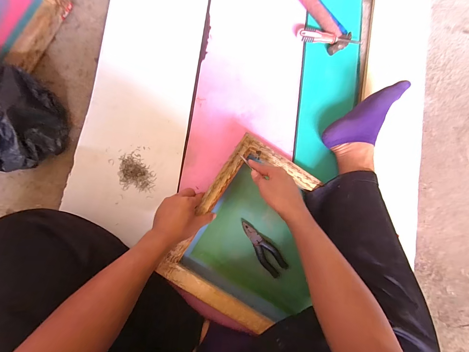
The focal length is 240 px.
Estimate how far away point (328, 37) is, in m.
0.643
